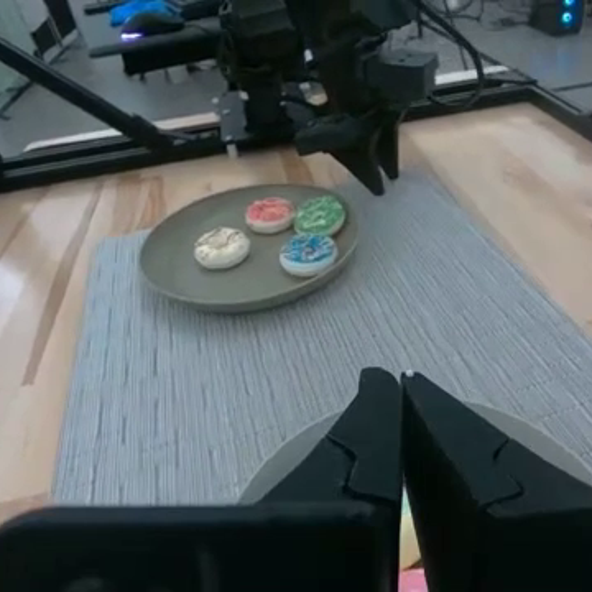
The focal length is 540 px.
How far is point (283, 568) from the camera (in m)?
0.036
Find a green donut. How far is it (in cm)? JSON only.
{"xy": [321, 212], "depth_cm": 52.4}
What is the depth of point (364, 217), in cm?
53.0
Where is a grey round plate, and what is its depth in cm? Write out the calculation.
Position in the image: (249, 288)
Endpoints: (140, 270), (358, 227)
Span in pixels = sqrt((358 - 140)^2 + (270 - 227)^2) = 222 px
True span: about 19.7 cm
Depth = focal length * true span / span in pixels = 540 * 19.7 / 222 = 47.9 cm
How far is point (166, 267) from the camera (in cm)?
48.8
